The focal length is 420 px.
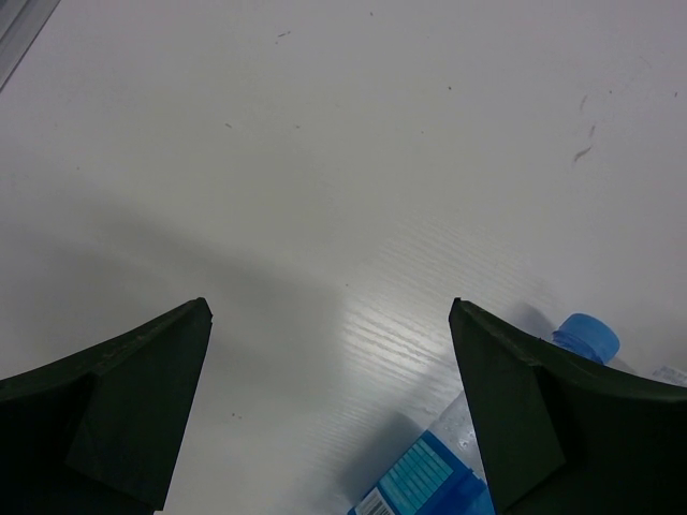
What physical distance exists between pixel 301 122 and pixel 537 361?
223 mm

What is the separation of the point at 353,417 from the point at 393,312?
0.068m

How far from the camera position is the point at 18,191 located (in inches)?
9.30

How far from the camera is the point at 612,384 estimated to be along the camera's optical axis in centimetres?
7.3

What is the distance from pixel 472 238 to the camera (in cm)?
28.2

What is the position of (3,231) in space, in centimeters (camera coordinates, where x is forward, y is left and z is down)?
(23.2, 19.2, -1.5)

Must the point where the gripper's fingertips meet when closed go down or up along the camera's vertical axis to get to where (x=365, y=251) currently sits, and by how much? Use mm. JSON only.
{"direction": "up", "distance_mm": 23}

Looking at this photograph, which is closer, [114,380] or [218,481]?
[114,380]

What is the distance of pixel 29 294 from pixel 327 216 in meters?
0.174

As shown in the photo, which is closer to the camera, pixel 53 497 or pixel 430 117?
pixel 53 497

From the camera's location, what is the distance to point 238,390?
24.5cm

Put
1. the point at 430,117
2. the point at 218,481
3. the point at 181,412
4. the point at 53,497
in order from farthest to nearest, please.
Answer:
the point at 430,117, the point at 218,481, the point at 181,412, the point at 53,497

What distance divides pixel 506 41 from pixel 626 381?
11.71 inches

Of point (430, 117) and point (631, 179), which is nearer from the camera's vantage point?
point (430, 117)

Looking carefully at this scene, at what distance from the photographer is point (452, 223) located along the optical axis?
0.920ft

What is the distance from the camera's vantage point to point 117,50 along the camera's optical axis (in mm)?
255

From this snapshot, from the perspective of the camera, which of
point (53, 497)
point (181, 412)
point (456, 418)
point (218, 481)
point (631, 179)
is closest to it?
point (53, 497)

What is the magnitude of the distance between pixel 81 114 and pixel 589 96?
34.7 cm

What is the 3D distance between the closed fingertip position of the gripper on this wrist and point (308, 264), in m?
0.113

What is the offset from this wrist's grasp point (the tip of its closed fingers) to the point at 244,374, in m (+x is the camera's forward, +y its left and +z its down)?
(0.097, 0.054, 0.050)

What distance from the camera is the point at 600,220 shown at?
11.82 inches

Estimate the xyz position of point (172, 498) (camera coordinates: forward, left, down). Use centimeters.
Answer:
(23.2, 9.8, 13.4)

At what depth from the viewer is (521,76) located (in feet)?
0.993

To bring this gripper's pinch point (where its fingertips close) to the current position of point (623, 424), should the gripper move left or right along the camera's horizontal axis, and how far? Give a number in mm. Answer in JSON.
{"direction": "right", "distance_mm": 45}

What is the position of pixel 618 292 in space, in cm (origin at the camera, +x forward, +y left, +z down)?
(29.6, -19.3, 2.4)

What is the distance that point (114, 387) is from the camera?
0.089 meters

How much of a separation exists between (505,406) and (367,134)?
0.699ft
